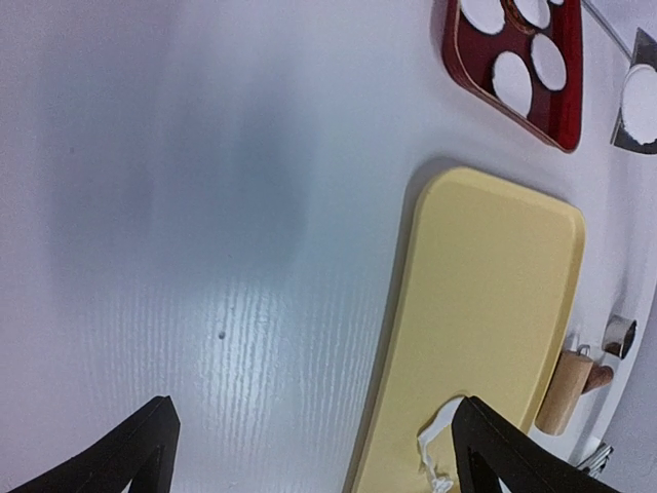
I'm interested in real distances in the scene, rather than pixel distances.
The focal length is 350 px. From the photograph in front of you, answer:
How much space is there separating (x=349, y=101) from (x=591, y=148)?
0.29 metres

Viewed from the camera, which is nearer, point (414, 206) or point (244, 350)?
point (244, 350)

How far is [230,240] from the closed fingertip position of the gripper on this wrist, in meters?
0.10

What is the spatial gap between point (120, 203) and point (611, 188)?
479mm

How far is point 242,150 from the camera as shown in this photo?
16.9 centimetres

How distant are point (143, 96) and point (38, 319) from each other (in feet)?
0.42

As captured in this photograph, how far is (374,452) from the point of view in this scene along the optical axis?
0.756 ft

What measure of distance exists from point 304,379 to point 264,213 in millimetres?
102

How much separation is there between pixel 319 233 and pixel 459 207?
10.0 cm

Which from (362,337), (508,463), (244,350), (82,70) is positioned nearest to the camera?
(508,463)

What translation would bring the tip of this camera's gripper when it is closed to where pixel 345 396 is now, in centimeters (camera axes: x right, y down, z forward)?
(1.6, 5.1, 11.9)

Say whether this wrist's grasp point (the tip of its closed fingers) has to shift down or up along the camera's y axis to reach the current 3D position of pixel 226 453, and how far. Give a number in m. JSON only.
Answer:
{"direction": "down", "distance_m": 0.084}

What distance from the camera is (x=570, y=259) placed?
11.34 inches

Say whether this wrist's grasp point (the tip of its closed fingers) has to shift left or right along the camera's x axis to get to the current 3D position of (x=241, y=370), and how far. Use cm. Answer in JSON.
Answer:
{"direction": "left", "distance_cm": 4.4}

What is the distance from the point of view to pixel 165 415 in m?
0.09

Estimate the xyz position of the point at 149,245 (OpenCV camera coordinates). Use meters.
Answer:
(-0.084, 0.003, 0.159)

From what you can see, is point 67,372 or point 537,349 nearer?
point 67,372

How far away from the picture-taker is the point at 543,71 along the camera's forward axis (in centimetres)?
23.4

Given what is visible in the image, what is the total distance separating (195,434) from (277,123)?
0.19 m

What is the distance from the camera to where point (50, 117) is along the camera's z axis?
13.1 centimetres

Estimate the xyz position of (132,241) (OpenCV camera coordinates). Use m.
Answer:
(-0.092, 0.001, 0.156)

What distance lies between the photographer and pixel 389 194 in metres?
0.20

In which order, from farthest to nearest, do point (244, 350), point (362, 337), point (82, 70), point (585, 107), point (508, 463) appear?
point (585, 107) → point (362, 337) → point (244, 350) → point (82, 70) → point (508, 463)

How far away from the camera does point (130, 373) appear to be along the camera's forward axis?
0.533ft

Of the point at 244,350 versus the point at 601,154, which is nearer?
the point at 244,350

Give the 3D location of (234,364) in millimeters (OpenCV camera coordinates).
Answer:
(-48, 69, 183)

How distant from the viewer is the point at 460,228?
0.733ft
